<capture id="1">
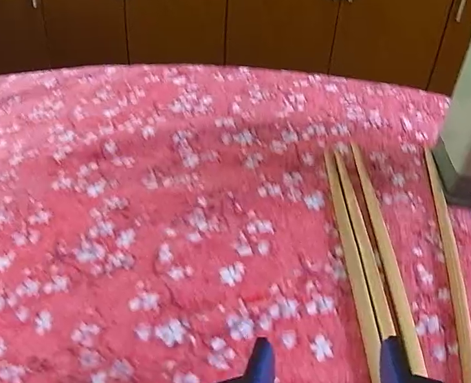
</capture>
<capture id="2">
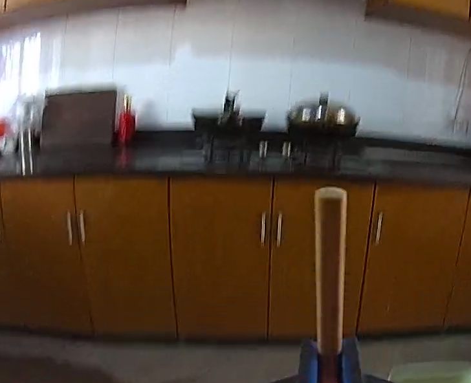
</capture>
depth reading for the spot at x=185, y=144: 182cm
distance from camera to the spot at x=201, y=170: 140cm
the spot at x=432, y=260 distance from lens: 145cm
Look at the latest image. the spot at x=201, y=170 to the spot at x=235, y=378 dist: 78cm
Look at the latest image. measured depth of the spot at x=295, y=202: 142cm
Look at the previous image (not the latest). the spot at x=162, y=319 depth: 16cm
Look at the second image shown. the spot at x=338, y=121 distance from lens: 154cm
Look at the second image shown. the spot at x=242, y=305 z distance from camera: 152cm
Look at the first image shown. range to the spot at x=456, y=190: 22cm
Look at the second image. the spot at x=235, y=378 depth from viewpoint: 139cm
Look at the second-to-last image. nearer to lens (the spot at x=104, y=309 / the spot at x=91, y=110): The spot at x=104, y=309
